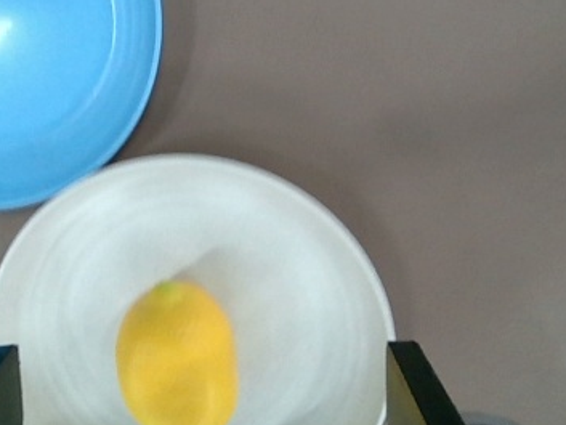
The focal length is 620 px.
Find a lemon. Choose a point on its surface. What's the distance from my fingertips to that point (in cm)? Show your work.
Where the fingertips would meet: at (203, 353), depth ≈ 16.4 cm
Lemon: at (177, 363), depth ≈ 29.9 cm
Ahead = object depth - fingertip depth = 29.9 - 16.4 = 13.5 cm
Right of the fingertips ≈ -2.2 cm
Down from the fingertips ≈ 5.4 cm
Straight-line distance = sqrt(ahead^2 + right^2 + down^2) = sqrt(13.5^2 + (-2.2)^2 + 5.4^2) = 14.7 cm
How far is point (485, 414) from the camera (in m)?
0.368
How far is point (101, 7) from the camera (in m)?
0.321
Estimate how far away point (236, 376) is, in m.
0.324
